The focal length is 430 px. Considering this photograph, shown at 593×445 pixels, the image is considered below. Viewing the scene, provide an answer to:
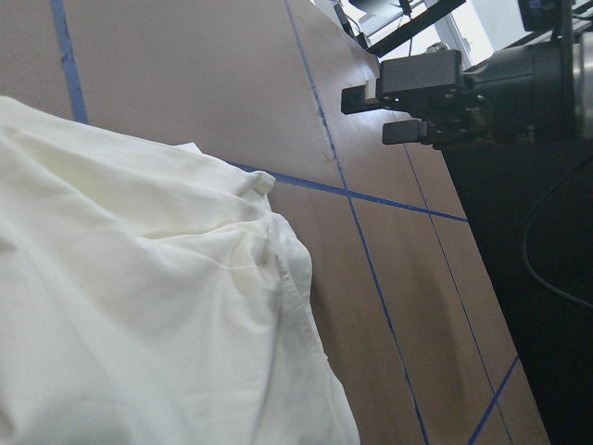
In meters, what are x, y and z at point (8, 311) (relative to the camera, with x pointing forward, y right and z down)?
(0.199, -0.133, 0.040)

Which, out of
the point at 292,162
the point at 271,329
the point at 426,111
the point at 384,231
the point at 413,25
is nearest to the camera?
the point at 426,111

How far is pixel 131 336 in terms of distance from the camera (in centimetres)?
25.6

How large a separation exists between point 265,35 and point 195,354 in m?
0.453

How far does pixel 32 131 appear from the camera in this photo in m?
0.248

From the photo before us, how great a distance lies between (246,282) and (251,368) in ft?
0.228

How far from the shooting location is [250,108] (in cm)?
48.1

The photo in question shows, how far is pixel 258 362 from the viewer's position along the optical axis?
33.8 cm

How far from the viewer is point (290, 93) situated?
581 millimetres

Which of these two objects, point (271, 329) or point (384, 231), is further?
point (384, 231)

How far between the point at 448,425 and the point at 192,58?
584 mm

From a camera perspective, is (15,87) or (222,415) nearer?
(15,87)

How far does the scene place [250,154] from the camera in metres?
0.447

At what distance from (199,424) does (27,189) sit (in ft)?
0.570

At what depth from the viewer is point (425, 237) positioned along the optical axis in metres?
0.863

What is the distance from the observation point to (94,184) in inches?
10.75

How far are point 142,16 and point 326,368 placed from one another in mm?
362

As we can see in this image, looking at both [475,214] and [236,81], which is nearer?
[236,81]

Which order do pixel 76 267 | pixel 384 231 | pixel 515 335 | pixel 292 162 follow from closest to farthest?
pixel 76 267 → pixel 292 162 → pixel 384 231 → pixel 515 335

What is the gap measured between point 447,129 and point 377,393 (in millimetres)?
296

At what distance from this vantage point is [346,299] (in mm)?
503

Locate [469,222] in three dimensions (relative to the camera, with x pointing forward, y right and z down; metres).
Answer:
(1.306, 0.522, -0.009)

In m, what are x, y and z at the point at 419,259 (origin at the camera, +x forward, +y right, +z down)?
(0.775, 0.220, 0.061)
